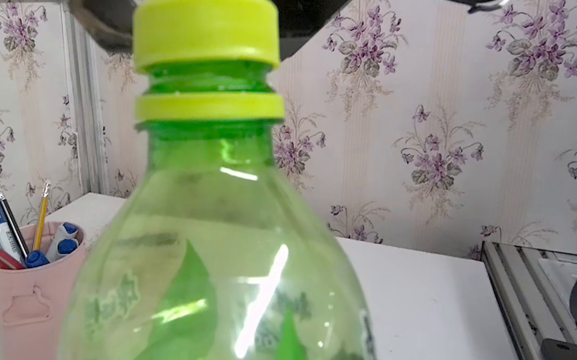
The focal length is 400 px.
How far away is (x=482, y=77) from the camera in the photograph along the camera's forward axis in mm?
632

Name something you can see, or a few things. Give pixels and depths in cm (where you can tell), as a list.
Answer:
- pink pen cup (27,309): 34.6 cm
- translucent green bottle (216,323)
- yellow-green cap (205,27): 6.9 cm

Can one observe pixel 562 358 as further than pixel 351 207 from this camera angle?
No

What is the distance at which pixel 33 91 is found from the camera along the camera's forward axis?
0.662 metres

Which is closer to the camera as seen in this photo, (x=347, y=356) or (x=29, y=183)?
(x=347, y=356)

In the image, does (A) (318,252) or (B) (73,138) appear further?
(B) (73,138)

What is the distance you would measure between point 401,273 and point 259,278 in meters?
0.564

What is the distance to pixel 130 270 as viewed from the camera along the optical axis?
6.6 cm

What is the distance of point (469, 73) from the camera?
633 millimetres

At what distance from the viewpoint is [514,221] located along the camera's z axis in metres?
0.685

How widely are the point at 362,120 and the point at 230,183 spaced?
636mm

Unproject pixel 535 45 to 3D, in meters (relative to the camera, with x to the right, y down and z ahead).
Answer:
(0.335, -0.178, 0.605)

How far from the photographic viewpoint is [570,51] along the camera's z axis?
0.598m

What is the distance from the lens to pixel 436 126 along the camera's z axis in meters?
0.667

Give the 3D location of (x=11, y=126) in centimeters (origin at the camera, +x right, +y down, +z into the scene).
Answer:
(-47.7, -8.5, 62.7)

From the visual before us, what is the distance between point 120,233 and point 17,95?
28.66 inches

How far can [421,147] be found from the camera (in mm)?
681

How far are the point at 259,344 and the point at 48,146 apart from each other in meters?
0.797
